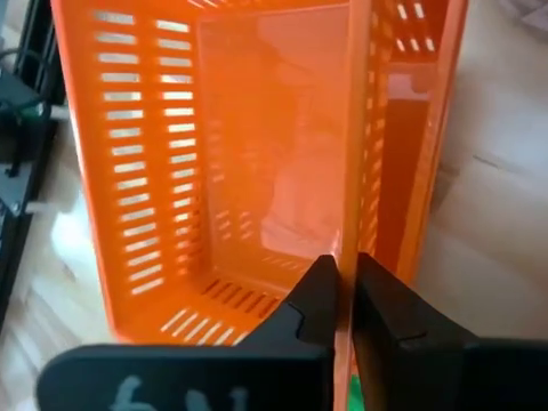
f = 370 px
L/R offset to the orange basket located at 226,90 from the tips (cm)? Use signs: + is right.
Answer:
-4.5
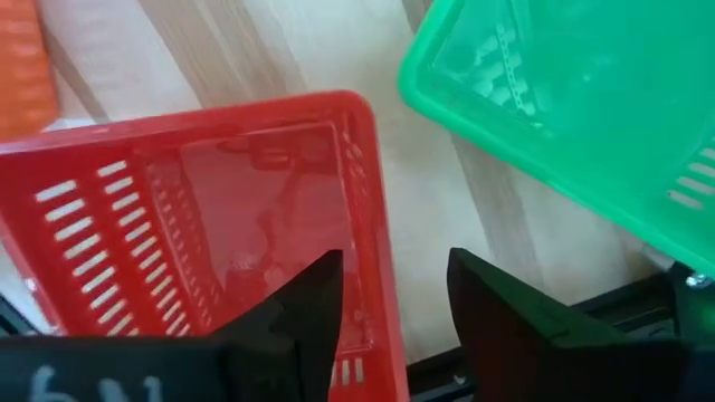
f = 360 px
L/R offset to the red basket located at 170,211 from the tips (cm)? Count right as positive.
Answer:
-9.6
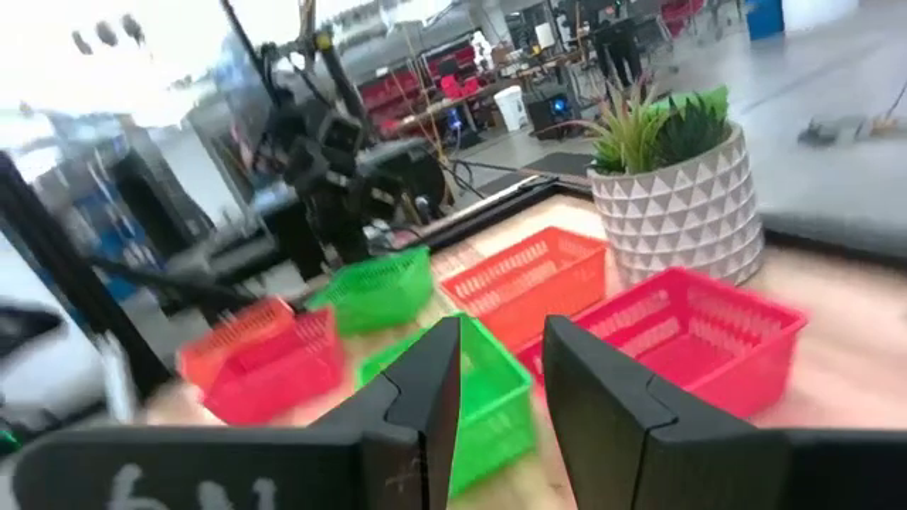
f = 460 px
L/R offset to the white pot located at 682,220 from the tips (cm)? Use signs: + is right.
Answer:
+18.0
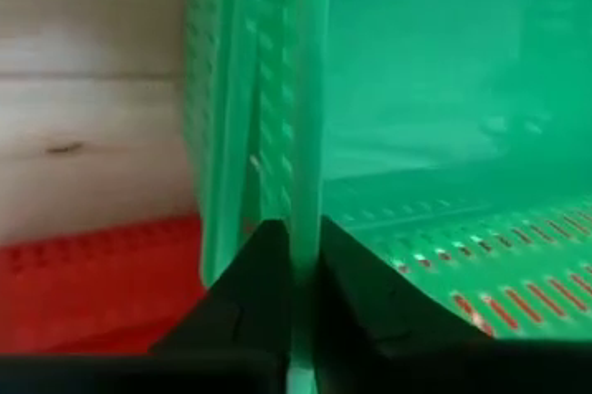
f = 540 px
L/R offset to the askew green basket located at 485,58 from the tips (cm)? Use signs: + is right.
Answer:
+9.5
